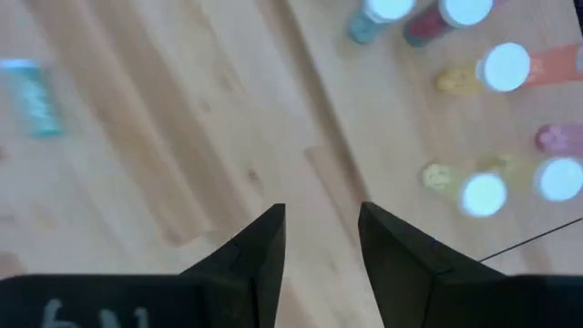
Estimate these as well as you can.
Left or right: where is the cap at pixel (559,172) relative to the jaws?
right
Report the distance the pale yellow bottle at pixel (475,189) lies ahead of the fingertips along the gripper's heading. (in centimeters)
6.4cm
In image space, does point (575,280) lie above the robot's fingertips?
no
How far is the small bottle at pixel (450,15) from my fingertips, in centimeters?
13.4cm
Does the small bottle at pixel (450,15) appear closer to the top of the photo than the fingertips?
yes
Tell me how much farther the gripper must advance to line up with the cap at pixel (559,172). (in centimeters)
6.7cm
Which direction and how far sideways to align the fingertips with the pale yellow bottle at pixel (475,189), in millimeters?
right by 97mm
